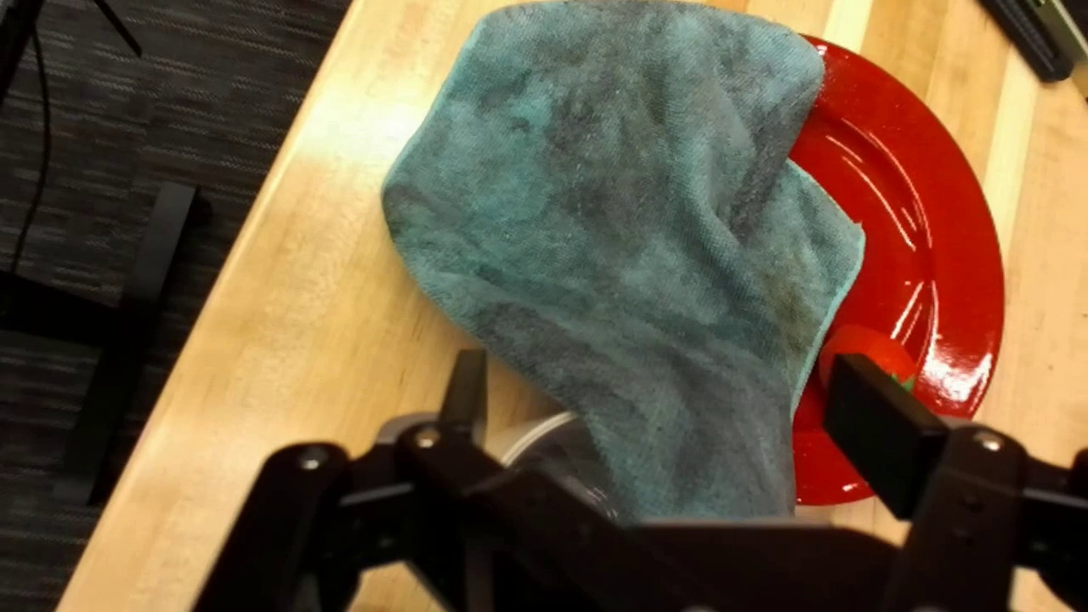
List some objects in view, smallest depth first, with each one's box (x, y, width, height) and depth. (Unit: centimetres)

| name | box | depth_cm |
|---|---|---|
| teal cloth | [382, 2, 482, 516] | 31.1 |
| red plate | [790, 38, 214, 467] | 35.5 |
| black plastic object | [979, 0, 94, 82] | 41.1 |
| black metal stand | [0, 183, 208, 320] | 110.5 |

